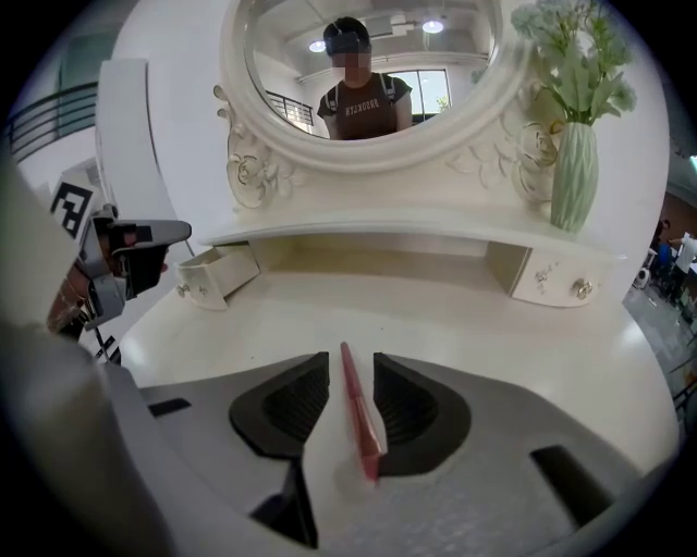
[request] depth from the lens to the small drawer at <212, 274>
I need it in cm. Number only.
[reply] 19.2
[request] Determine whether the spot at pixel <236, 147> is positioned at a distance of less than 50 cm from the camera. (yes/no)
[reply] Yes.
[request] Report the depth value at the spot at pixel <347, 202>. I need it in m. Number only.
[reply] 0.269
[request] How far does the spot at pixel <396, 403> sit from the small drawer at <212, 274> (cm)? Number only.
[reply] 25.9
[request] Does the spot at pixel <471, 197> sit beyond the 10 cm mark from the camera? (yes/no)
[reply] Yes.
